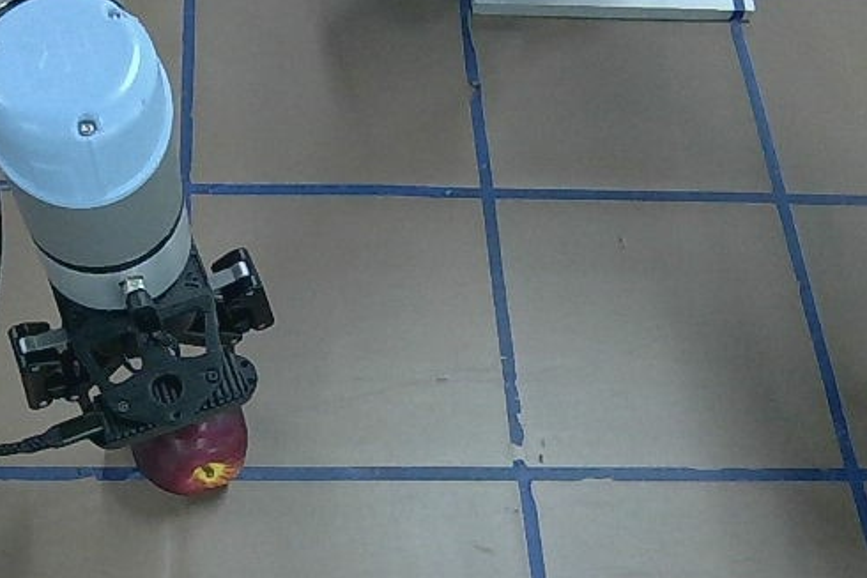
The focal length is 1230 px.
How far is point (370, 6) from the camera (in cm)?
108.0
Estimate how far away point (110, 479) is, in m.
0.842
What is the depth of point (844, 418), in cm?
90.0
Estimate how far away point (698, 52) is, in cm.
107.1
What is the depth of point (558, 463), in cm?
86.9
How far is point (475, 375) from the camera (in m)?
0.902
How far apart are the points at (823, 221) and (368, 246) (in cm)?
36.7
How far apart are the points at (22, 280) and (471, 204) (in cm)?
35.5
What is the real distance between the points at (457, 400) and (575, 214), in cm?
19.5
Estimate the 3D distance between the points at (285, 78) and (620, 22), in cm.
30.5
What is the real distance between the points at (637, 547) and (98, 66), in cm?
54.4
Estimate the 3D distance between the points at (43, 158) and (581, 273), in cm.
56.5
